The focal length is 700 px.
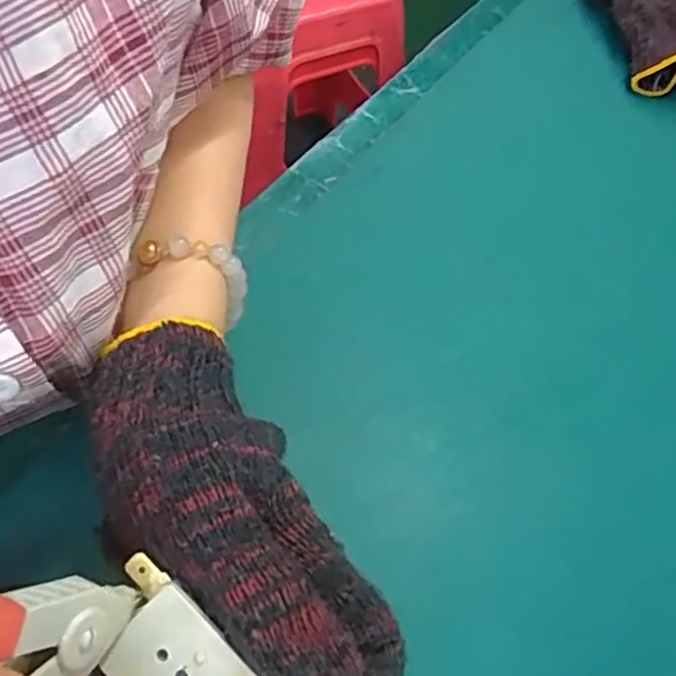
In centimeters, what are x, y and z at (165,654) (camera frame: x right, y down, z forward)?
(-4.4, 8.1, 18.1)

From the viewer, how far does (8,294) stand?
0.662 ft

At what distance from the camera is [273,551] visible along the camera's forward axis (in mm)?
194

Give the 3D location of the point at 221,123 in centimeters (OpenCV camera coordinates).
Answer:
(-5.3, -9.8, 31.0)

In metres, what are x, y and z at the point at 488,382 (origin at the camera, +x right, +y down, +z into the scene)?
(0.183, 0.053, 0.855)

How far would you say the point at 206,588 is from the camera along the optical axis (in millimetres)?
184

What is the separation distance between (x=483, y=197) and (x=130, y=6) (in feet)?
2.54

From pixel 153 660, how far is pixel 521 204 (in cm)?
78.8

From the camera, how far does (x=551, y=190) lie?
860mm

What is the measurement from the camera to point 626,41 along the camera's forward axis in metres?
0.52

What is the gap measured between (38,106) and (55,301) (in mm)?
58

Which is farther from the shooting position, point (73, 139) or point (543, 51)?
point (543, 51)

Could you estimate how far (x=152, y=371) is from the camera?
228 mm

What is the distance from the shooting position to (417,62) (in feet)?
1.68

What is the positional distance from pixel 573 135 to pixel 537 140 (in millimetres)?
47

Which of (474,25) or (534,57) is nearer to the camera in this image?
(474,25)

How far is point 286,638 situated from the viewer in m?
0.18

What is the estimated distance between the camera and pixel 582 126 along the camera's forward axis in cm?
83.2

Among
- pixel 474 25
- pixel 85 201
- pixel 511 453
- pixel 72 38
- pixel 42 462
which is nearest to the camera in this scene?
pixel 72 38

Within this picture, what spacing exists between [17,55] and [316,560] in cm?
15.8

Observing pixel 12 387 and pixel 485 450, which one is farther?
pixel 485 450

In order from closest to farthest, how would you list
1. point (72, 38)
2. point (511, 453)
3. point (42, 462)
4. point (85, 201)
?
point (72, 38) → point (85, 201) → point (42, 462) → point (511, 453)
